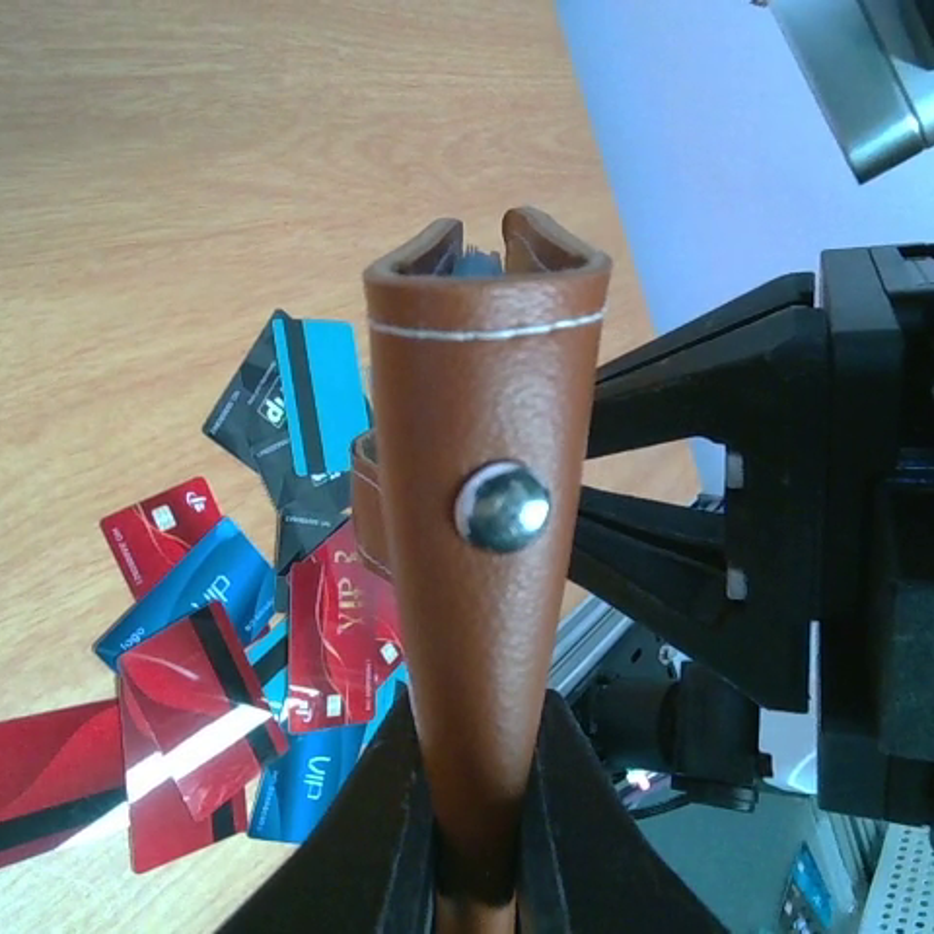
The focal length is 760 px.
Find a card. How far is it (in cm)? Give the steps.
Position in the image: (152, 534)
Edge pixels: (118, 560), (219, 509)
Span in pixels = sqrt((219 - 118)^2 + (560 - 509)^2) = 113 px
Physical span ≈ 5.1 cm
Depth = focal length * physical span / span in pixels = 760 * 5.1 / 113 = 34.3 cm
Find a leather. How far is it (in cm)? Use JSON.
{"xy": [481, 360], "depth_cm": 5.1}
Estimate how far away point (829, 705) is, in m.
0.111
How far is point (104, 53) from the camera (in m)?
0.357
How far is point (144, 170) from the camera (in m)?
0.364
